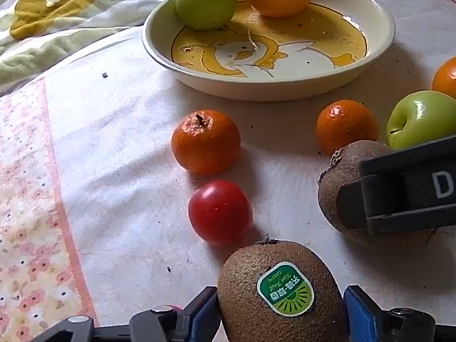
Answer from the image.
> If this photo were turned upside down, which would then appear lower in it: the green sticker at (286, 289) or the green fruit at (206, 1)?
The green fruit
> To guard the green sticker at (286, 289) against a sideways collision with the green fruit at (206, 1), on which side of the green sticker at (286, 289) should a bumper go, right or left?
Left
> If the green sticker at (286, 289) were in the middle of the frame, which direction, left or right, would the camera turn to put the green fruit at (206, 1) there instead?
Left
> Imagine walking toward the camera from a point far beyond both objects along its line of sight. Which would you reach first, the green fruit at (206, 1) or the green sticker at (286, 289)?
The green fruit
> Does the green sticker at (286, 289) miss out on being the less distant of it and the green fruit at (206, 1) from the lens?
No
